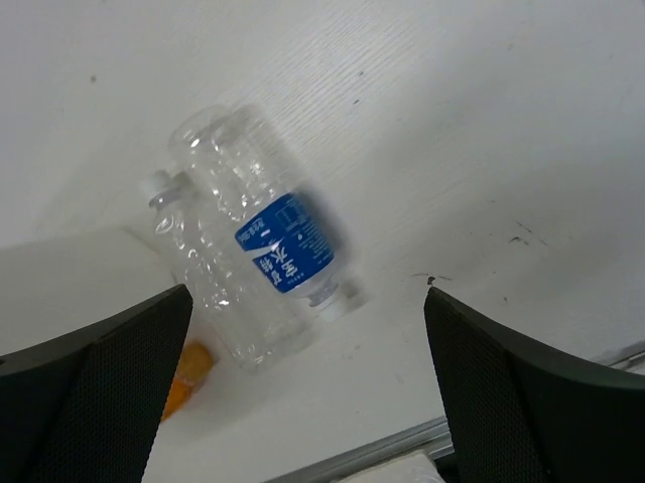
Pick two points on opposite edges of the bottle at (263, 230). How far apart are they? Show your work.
Real size ≈ 19.7 cm
Opposite edges: (199, 111), (300, 297)
Size in pixels = √((300 − 199)² + (297 − 111)²) = 212 px
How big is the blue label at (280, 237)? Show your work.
Real size ≈ 6.6 cm
Opposite edges: (261, 212), (310, 276)
Size in pixels = √((310 − 261)² + (276 − 212)²) = 81 px
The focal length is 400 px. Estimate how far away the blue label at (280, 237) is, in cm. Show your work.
Depth = focal length × real size / size in pixels = 400 × 6.6 / 81 = 32.6 cm
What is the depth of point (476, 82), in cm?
29.9
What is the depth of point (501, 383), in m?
0.082
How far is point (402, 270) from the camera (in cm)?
36.4
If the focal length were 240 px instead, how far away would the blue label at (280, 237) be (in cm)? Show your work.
Depth = focal length × real size / size in pixels = 240 × 6.6 / 81 = 19.6 cm
